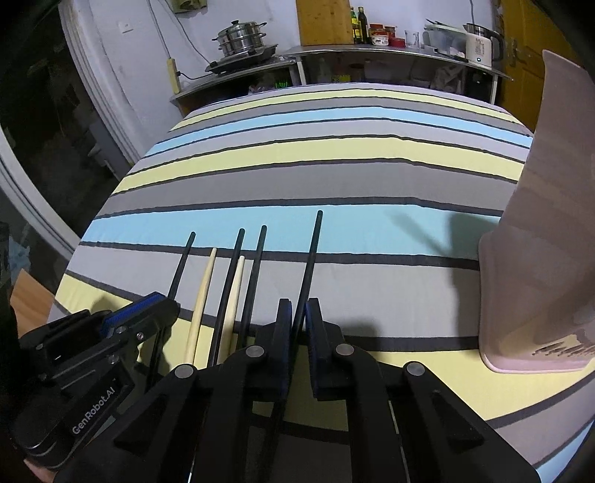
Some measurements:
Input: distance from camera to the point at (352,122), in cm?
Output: 25.0
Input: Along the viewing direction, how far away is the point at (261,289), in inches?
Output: 5.6
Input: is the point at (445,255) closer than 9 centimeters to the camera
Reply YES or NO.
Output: NO
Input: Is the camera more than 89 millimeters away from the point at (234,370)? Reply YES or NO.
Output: NO
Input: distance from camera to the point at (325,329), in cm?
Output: 9.4
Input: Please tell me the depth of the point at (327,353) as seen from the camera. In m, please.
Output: 0.079
